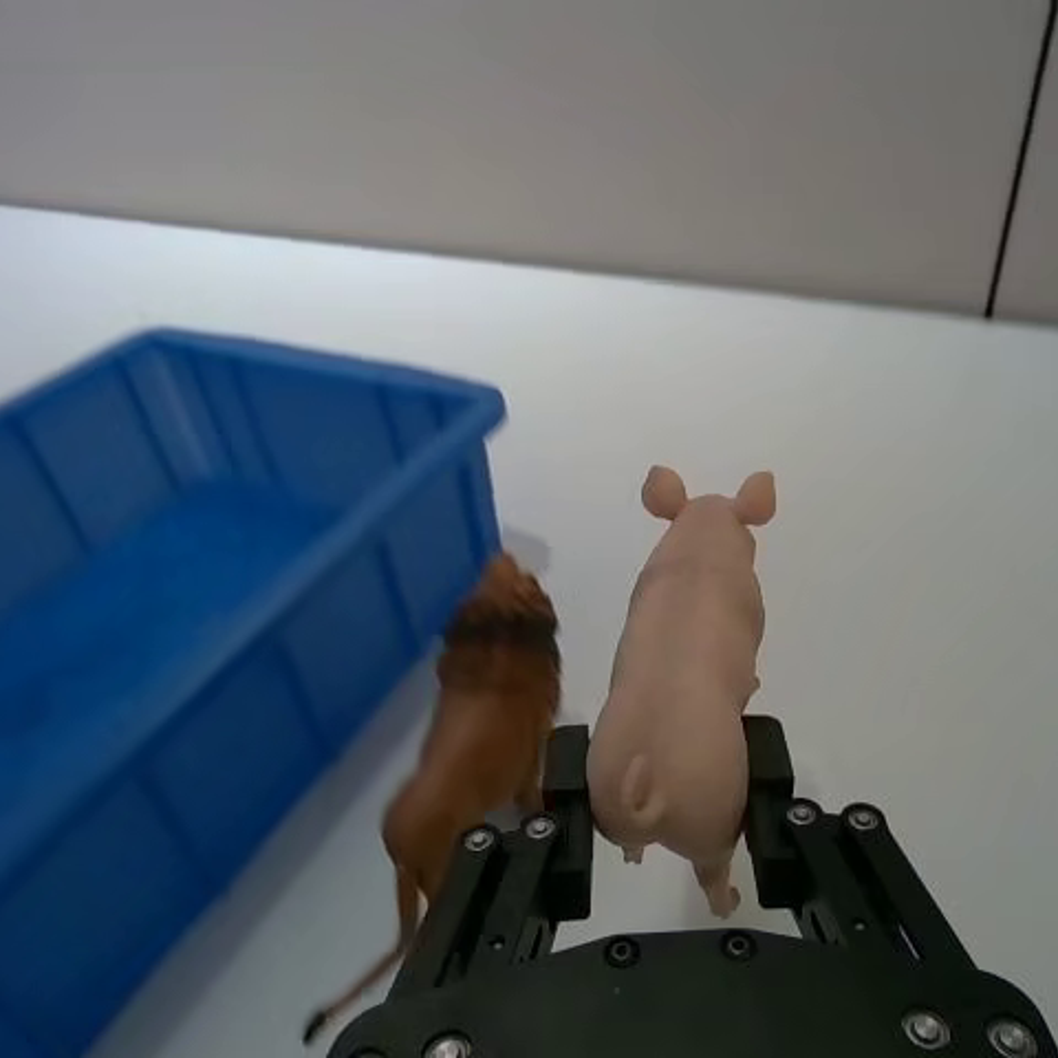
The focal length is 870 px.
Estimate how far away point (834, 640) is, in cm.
30.9
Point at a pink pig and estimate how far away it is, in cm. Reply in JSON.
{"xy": [666, 765], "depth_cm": 15.4}
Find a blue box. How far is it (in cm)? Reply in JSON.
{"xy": [210, 538], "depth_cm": 36.1}
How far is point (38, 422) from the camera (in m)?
0.323
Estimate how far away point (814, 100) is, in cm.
47.3
